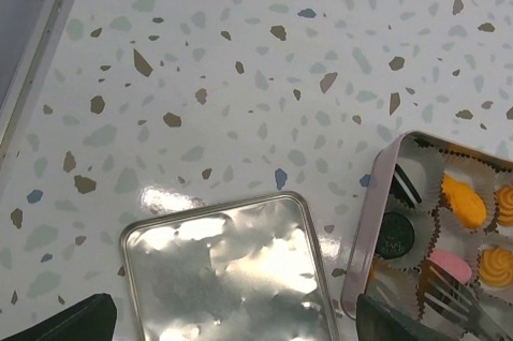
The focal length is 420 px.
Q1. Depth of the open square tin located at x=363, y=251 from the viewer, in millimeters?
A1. Roughly 388 millimeters

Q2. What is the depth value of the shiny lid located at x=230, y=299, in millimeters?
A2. Roughly 402 millimeters

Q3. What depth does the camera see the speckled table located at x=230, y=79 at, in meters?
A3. Roughly 0.429 meters

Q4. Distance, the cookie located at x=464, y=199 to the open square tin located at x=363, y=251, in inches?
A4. Roughly 4.6 inches

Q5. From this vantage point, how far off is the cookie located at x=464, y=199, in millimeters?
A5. Roughly 405 millimeters

